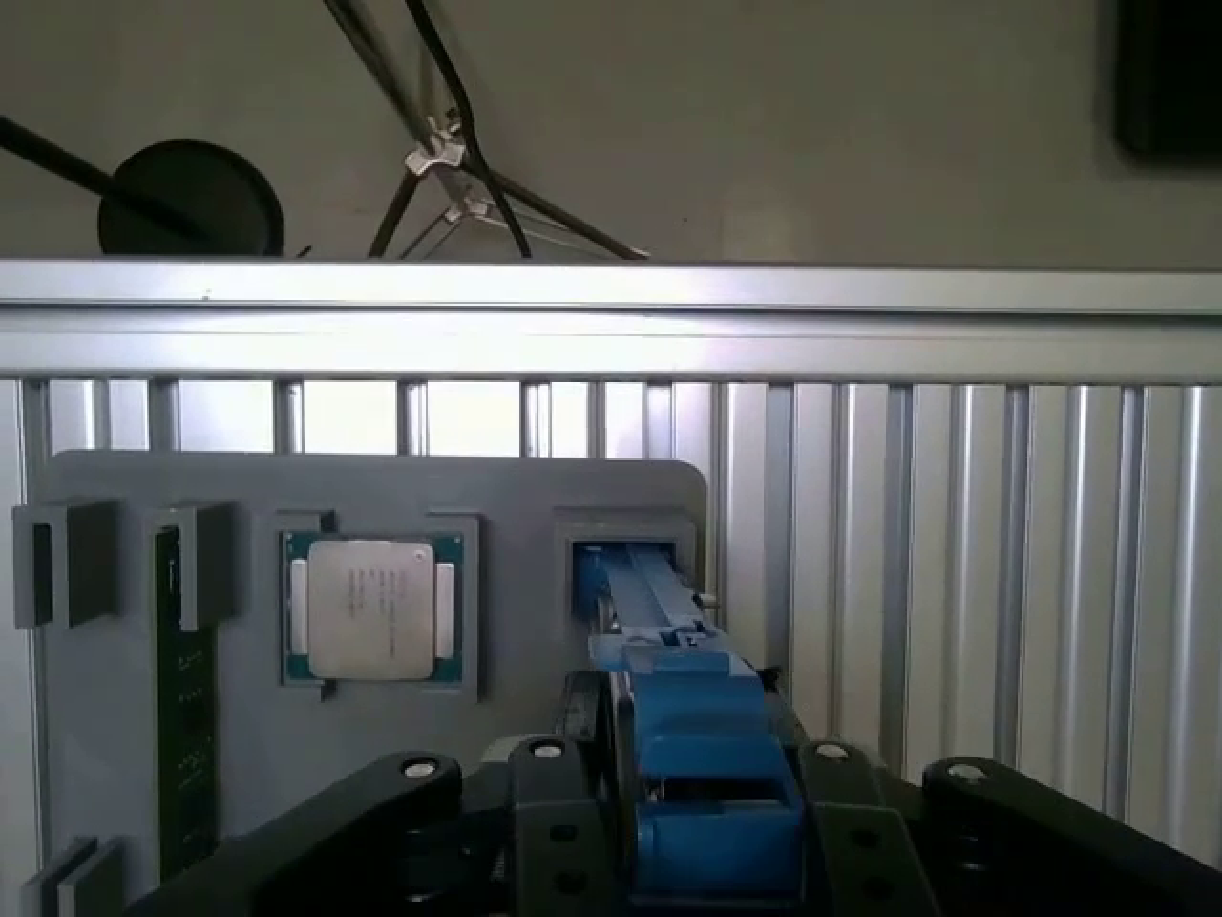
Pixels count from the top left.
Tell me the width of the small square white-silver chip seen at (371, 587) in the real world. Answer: 0.038 m
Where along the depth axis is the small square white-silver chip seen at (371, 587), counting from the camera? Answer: 0.227 m
